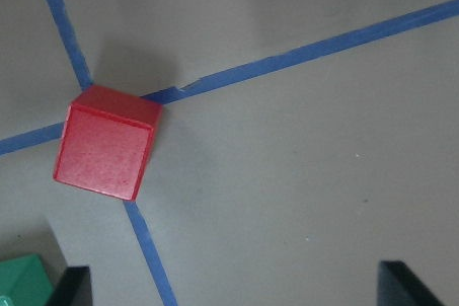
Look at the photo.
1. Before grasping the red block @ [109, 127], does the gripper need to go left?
Yes
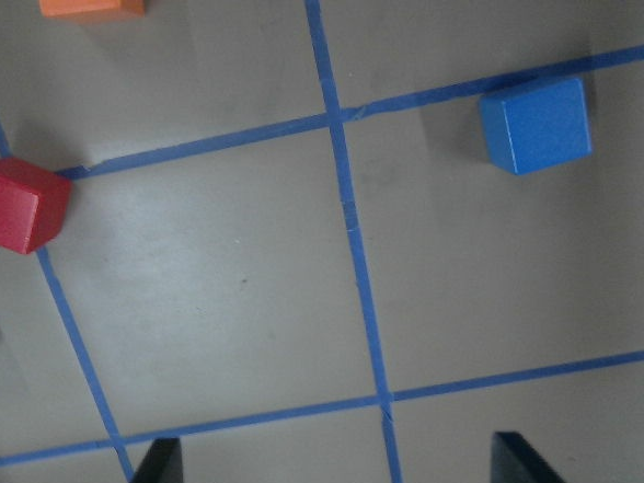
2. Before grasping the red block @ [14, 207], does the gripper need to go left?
Yes
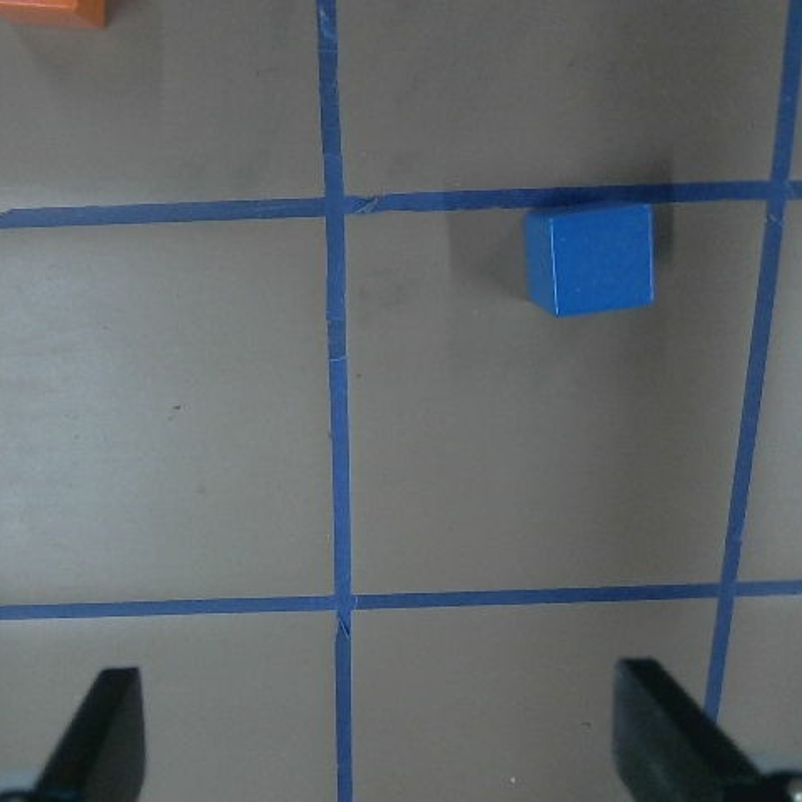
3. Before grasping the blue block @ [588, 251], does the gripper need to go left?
No
